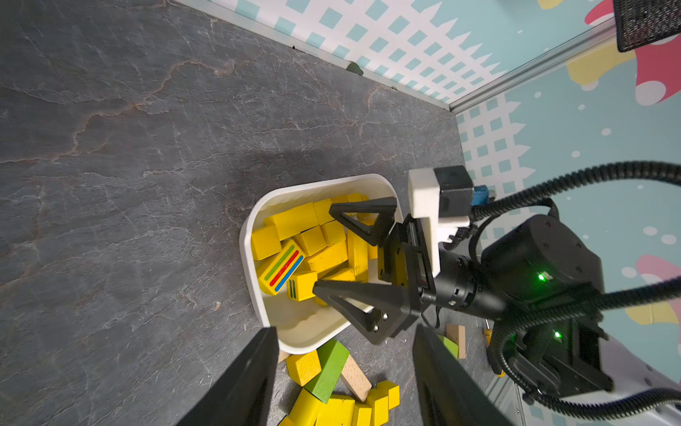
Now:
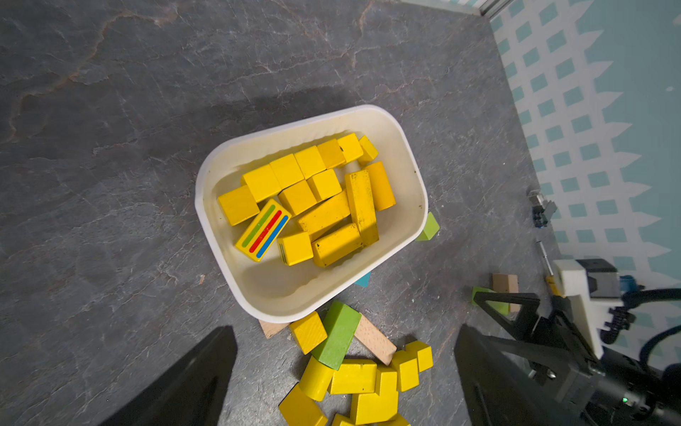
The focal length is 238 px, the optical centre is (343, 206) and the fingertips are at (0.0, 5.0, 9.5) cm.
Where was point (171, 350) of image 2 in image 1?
[179, 375]
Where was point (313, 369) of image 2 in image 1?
[305, 401]
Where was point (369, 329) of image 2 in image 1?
[351, 366]
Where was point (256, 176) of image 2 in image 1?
[282, 218]
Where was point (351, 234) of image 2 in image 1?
[348, 277]
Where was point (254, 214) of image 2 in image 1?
[277, 252]
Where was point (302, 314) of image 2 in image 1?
[312, 347]
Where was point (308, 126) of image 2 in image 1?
[332, 185]
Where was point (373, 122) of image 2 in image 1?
[376, 186]
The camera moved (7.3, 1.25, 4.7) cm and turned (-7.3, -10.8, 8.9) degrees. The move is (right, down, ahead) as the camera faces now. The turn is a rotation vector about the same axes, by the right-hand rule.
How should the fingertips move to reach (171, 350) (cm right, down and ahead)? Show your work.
In image 1: (179, 375)
Lens distortion: small
With the camera's turn undone = (179, 375) rotated by (7.3, 10.8, -8.9) degrees = (268, 337)
Shift in x = 268 − 171 = 97 px
Pixels from centre = 268 − 343 = -75 px
Depth = (focal length × move right − pixels from centre × move ahead) / shift = (238 × 7.3 − (-75) × 4.7) / 97 = (1737.4 − (-352.5)) / 97 = 2089.9 / 97 = 21.5 cm
Right of the camera ≈ -15.6 cm
Down from the camera ≈ 12.2 cm
From the fingertips = (right, down, depth) − fingertips = (-15.6, 12.2, 21.5) − (0.0, 5.0, 9.5) = (-15.6, 7.2, 12.0) cm
Would the fingertips close on that exact spot? no
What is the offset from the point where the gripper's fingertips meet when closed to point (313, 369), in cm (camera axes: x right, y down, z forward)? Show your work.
In image 1: (305, 401)
Lens distortion: small
With the camera's turn undone = (305, 401) rotated by (7.3, 10.8, -8.9) degrees = (377, 355)
Shift in x = 377 − 313 = 64 px
Pixels from centre = 377 − 343 = 34 px
Depth = (focal length × move right − pixels from centre × move ahead) / shift = (238 × 7.3 − 34 × 4.7) / 64 = (1737.4 − 159.8) / 64 = 1577.6 / 64 = 24.6 cm
Right of the camera ≈ -3.1 cm
Down from the camera ≈ 15.7 cm
From the fingertips = (right, down, depth) − fingertips = (-3.1, 15.7, 24.6) − (0.0, 5.0, 9.5) = (-3.1, 10.7, 15.1) cm
Would the fingertips close on that exact spot? no
